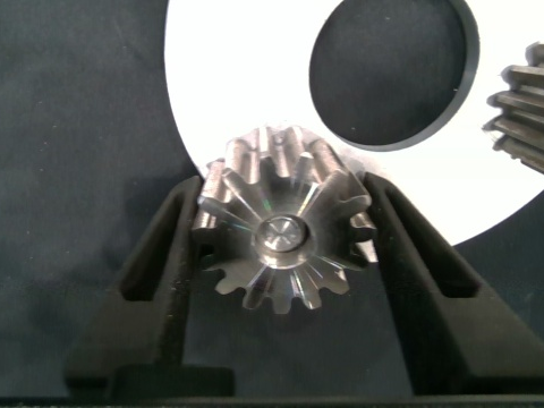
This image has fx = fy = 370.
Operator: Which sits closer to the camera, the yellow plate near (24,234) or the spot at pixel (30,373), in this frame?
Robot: I don't see the yellow plate anywhere in the frame.
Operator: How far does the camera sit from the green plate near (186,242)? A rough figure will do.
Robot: There isn't a green plate in this view.
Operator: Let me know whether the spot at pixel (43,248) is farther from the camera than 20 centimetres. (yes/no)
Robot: no
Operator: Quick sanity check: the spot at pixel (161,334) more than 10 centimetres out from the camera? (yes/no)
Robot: no
